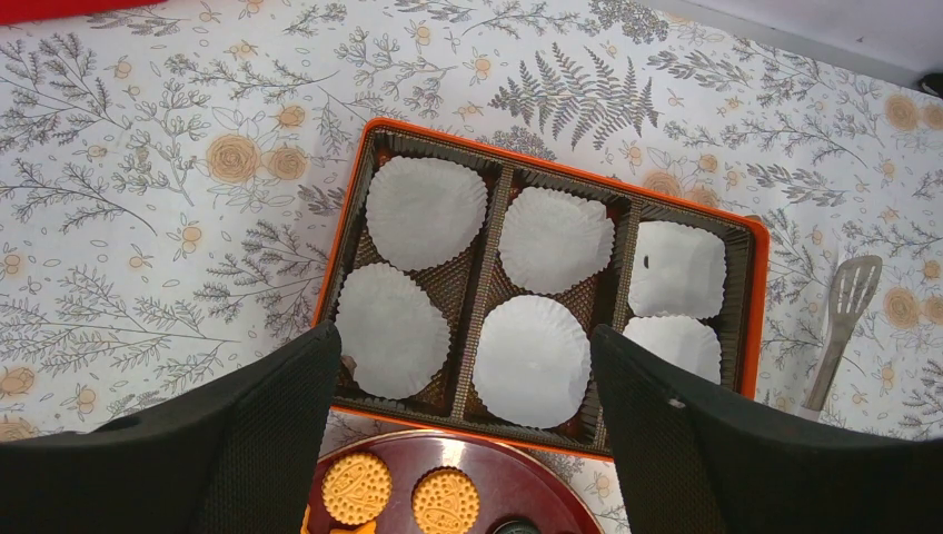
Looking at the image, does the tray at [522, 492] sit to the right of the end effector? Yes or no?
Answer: Yes.
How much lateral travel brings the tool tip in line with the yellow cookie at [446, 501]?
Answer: 1.8 cm to the left.
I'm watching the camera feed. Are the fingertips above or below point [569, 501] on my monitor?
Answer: Above.
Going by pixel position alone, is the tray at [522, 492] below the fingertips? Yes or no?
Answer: Yes.
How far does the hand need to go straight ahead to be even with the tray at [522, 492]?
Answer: 2.3 cm.
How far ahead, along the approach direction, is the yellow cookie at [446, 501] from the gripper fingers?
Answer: 1.2 cm.
